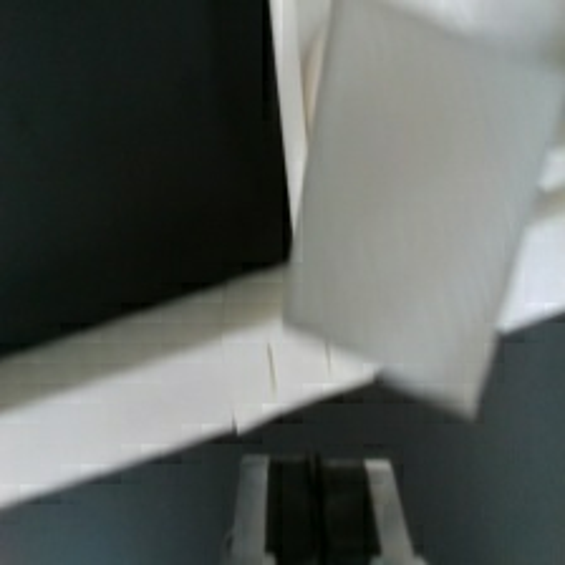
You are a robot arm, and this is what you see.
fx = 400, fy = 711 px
- Camera-to-point (235, 87) range? A rough figure will do.
- 146 mm
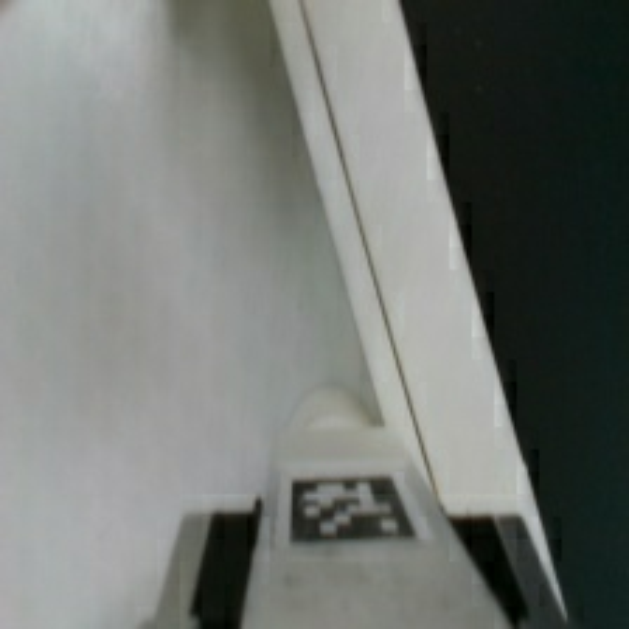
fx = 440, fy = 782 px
- Camera-to-point (470, 402) range? A rough figure will do.
- 109 mm
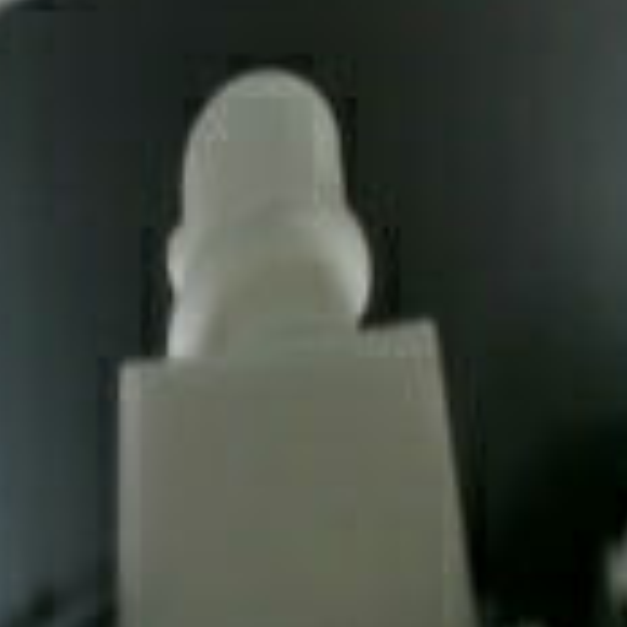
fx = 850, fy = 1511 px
- Camera-to-point (413, 143) range? A rough figure will do.
- 322 mm
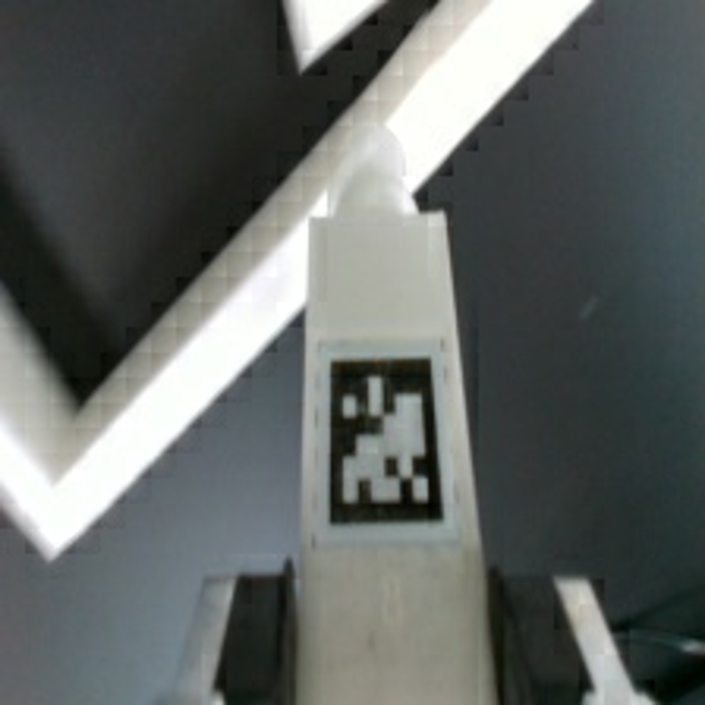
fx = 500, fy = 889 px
- Camera-to-point (99, 42) range? A rough figure will do.
- 204 mm
